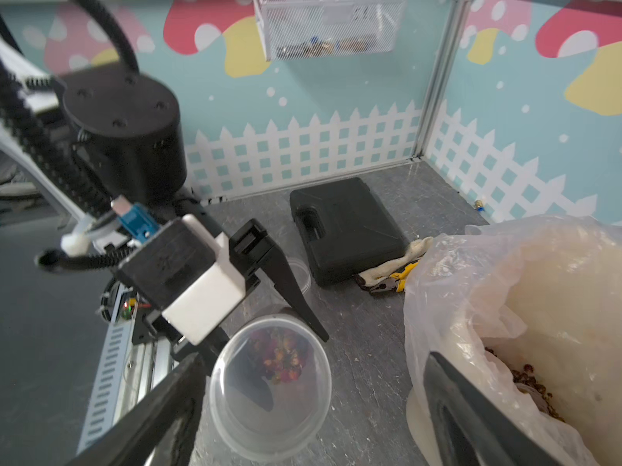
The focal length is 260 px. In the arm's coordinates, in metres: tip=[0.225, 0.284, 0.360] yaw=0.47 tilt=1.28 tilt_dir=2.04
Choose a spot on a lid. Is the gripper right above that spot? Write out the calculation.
Lid: at (269, 387)
Going straight down, the gripper lands at: (316, 401)
Gap right in the image ≈ -0.021 m
Gap up in the image ≈ 0.004 m
Image right, in the arm's axes = (cos(yaw), sin(yaw)) = (cos(0.47), sin(0.47)) = (0.892, 0.453)
Image up, in the arm's axes = (-sin(yaw), cos(yaw)) = (-0.453, 0.892)
Move = gap right · image right + gap up · image up = -0.021 · (0.892, 0.453) + 0.004 · (-0.453, 0.892) = (-0.021, -0.006) m
New position = tip + move = (0.225, 0.284) + (-0.021, -0.006) = (0.204, 0.278) m
Distance to move = √((-0.021)² + (-0.006)²) = 0.022 m
Lined up (within 0.02 m)? 0.022 ≥ 0.02, so no
